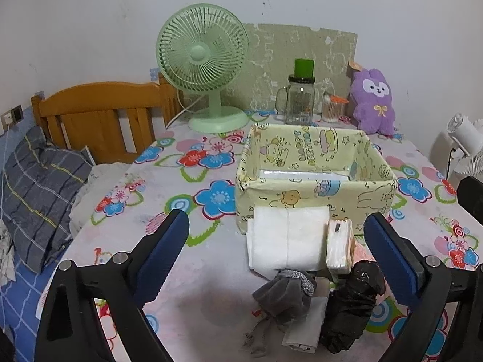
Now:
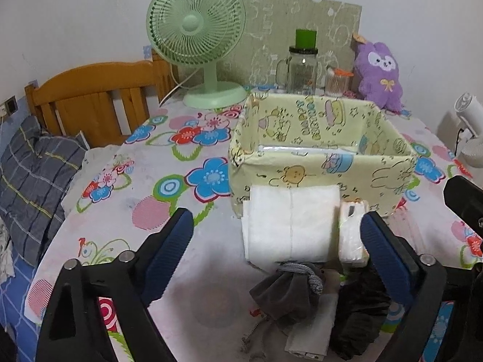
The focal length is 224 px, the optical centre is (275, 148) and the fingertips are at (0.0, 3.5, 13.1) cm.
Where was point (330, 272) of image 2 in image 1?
[321, 279]
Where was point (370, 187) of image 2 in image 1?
[356, 207]
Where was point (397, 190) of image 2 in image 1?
[381, 210]
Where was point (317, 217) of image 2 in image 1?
[310, 233]
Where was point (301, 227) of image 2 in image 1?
[296, 241]
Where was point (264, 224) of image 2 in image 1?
[266, 238]
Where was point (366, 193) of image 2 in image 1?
[352, 213]
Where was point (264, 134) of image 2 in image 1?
[265, 160]
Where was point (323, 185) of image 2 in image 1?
[315, 206]
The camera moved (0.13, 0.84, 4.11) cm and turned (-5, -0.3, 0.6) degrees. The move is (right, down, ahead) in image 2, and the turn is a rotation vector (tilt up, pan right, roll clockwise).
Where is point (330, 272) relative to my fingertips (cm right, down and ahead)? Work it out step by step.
Same point in image 1: (321, 279)
Lens distortion: too large to triangulate
Estimated depth ≈ 18.6 cm
Right of the camera ≈ 5.3 cm
Down from the camera ≈ 11.8 cm
Offset = (right, down, depth) - fingertips = (5.3, 11.8, 18.6) - (0.0, 3.5, 13.1) = (5.3, 8.3, 5.5) cm
Between the fingers? no
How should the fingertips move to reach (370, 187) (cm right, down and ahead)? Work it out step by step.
Same point in image 1: (356, 207)
Lens distortion: too large to triangulate
Estimated depth ≈ 21.7 cm
Right of the camera ≈ 9.9 cm
Down from the camera ≈ 4.0 cm
Offset = (right, down, depth) - fingertips = (9.9, 4.0, 21.7) - (0.0, 3.5, 13.1) = (9.9, 0.5, 8.6) cm
Between the fingers? no
